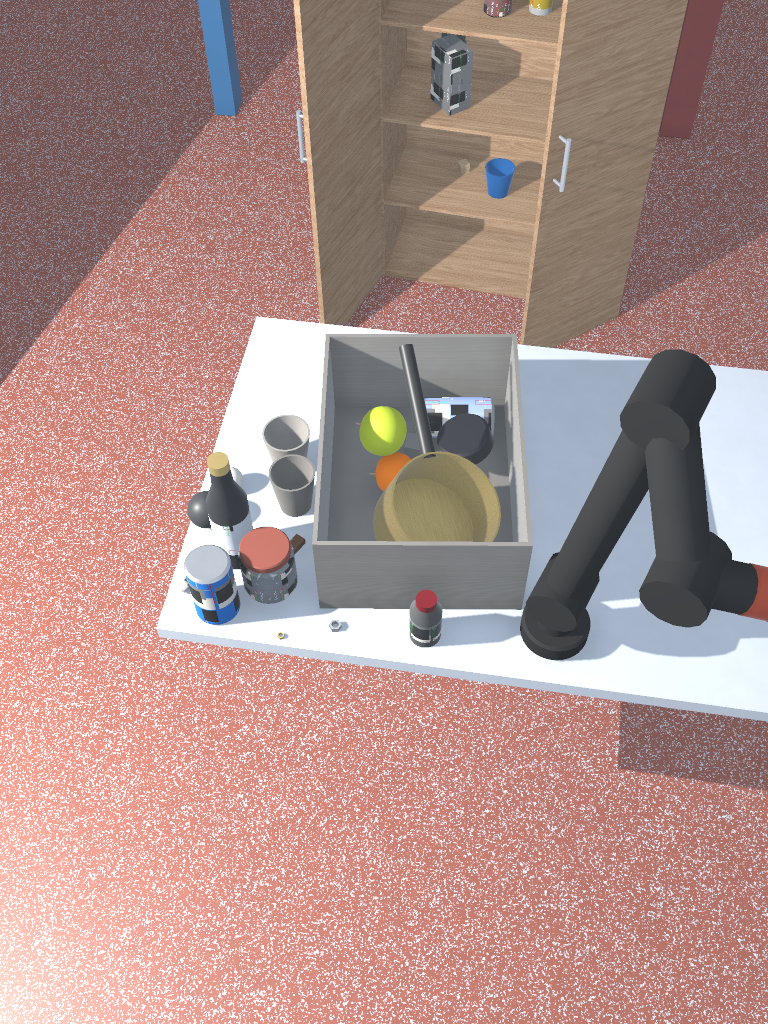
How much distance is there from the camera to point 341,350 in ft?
5.702

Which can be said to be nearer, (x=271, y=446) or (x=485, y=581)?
(x=485, y=581)

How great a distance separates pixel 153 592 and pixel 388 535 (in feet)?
3.773

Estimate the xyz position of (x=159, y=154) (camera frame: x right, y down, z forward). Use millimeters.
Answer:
(-732, -1165, 3553)

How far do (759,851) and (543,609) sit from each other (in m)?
1.059

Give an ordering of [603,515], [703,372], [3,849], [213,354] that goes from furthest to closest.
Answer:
1. [213,354]
2. [3,849]
3. [603,515]
4. [703,372]

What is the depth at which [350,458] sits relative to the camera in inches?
70.22

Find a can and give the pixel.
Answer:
[466,437]

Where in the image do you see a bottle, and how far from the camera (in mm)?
(227,507), 1543 mm

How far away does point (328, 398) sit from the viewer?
169.5 cm

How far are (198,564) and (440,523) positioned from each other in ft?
1.243

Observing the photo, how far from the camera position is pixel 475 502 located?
1.666 meters

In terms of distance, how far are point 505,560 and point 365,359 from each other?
444mm

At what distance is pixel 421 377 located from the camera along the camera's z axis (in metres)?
1.786

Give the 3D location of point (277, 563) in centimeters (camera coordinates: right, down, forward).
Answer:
(-15.2, 7.3, 155.3)

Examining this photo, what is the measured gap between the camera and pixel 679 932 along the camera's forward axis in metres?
2.116

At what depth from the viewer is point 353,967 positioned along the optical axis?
6.842 feet

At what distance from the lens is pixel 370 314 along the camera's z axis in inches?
122.52

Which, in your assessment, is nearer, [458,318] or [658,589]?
[658,589]
